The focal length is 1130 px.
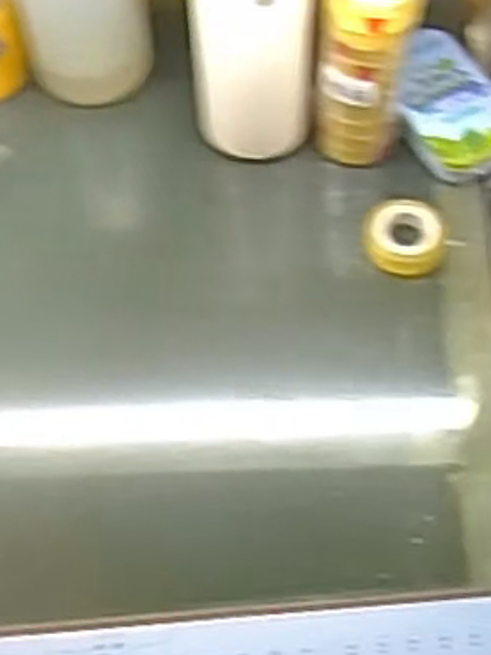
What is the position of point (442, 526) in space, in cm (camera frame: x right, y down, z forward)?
(10.2, 10.3, 58.6)

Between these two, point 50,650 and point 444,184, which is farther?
point 444,184

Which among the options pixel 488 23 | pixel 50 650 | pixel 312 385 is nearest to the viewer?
pixel 50 650

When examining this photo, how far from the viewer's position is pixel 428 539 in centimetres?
58.3

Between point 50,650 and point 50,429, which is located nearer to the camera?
point 50,650

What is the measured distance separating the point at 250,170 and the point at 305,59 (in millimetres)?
99

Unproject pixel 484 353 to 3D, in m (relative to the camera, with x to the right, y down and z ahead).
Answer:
(0.136, 0.015, 0.635)

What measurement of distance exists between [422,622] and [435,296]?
0.637 feet

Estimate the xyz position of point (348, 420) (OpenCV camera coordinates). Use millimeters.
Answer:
(57, 51, 629)

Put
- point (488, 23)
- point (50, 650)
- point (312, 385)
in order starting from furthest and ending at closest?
point (488, 23) > point (312, 385) > point (50, 650)

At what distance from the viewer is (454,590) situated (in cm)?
56.8

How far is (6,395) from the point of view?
66.3 centimetres

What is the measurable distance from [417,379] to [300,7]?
219mm

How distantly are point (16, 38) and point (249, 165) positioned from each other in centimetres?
16.5

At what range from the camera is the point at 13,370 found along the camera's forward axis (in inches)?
26.57

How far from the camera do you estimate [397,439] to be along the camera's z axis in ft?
2.003

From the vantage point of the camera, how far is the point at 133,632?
563 millimetres

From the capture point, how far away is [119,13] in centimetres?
69.1

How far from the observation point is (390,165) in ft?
2.334

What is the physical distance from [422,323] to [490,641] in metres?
0.186

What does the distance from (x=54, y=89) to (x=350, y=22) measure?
0.220 meters

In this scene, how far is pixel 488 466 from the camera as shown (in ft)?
1.966
